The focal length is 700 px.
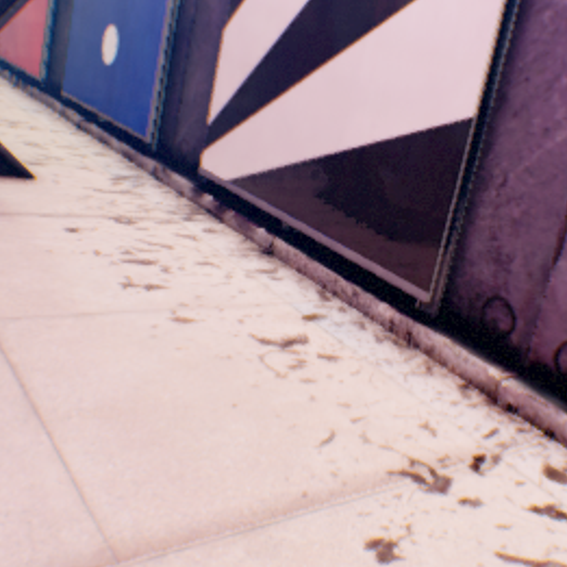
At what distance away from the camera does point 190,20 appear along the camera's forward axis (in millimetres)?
5920

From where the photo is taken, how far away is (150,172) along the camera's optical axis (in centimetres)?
626

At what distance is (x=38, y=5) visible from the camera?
29.9ft

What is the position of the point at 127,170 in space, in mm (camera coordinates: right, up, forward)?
(-1343, 1034, 6245)

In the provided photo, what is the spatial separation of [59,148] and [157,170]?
1.08 metres

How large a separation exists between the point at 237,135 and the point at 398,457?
306cm

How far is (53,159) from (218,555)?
4.82 meters

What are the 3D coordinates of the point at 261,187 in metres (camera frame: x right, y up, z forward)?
(-0.13, 0.68, 4.75)

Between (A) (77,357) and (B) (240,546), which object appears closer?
(B) (240,546)

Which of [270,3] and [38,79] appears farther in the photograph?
[38,79]

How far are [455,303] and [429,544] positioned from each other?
1.58 meters

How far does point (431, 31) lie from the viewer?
3384 mm

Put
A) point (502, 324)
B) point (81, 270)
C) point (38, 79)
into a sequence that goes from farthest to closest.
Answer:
1. point (38, 79)
2. point (81, 270)
3. point (502, 324)

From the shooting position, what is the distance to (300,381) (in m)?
3.01

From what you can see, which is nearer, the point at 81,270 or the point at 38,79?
the point at 81,270

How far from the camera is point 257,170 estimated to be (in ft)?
15.7

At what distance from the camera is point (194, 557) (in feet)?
6.42

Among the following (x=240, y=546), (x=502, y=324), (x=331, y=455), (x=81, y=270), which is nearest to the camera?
(x=240, y=546)

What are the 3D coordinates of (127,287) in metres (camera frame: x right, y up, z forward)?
(-0.77, 0.00, 3.66)

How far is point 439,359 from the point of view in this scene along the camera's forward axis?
11.3 feet

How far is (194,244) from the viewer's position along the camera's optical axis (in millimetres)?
4562

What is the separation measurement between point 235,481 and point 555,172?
1.90 m

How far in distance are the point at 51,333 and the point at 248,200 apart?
215 cm
